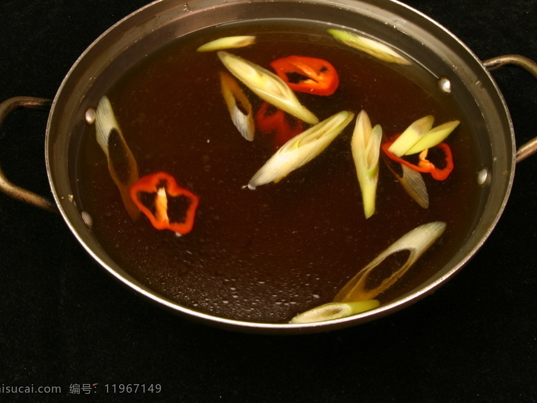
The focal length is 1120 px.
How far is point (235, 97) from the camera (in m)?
0.72
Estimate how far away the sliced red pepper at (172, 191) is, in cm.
68.1
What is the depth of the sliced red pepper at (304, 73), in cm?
74.3
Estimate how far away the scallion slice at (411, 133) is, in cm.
71.2
